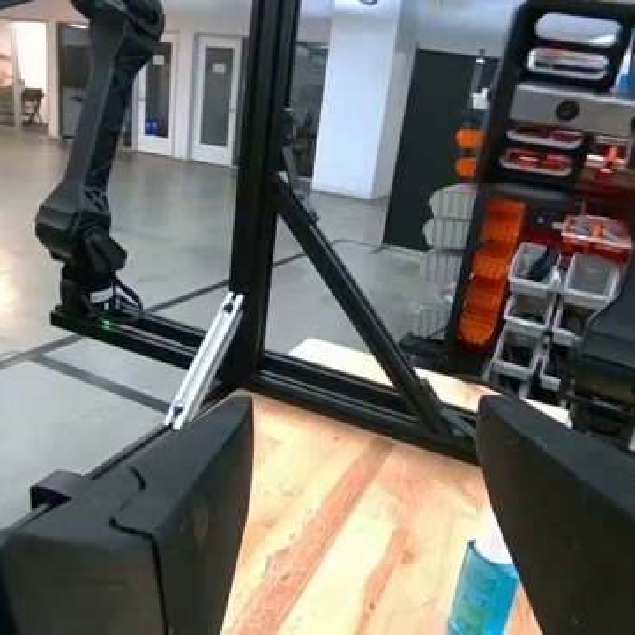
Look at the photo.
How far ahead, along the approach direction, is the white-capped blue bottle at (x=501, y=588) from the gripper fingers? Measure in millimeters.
157 millimeters or so.

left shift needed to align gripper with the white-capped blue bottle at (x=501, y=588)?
No

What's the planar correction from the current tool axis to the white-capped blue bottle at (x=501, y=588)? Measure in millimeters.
The gripper should go 99 millimeters right and 204 millimeters down.

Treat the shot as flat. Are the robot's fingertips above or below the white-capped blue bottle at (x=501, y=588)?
In the shot, the robot's fingertips are above the white-capped blue bottle at (x=501, y=588).

